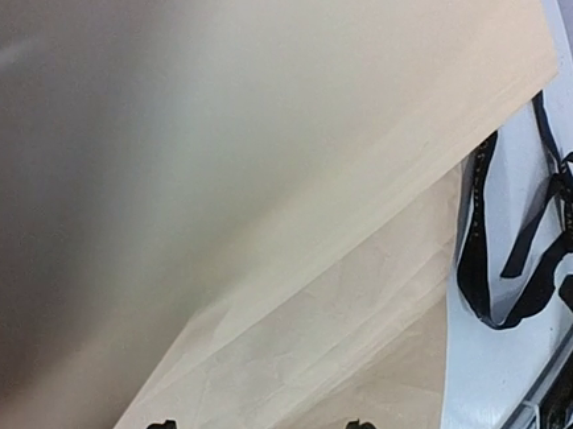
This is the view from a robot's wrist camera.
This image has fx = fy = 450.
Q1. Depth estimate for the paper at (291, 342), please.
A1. approx. 19.6 centimetres

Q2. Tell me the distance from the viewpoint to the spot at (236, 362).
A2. approx. 18.0 centimetres

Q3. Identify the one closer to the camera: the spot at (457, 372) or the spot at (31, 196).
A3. the spot at (31, 196)

